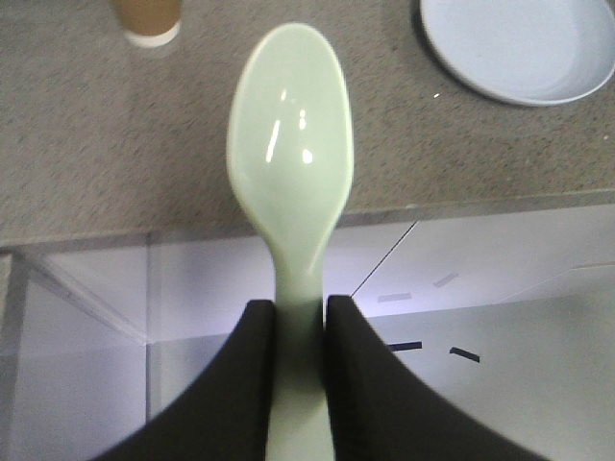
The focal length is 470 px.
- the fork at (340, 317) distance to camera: not in frame
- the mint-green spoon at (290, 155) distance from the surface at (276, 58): 1.2 in
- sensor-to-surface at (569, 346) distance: 48.0 in
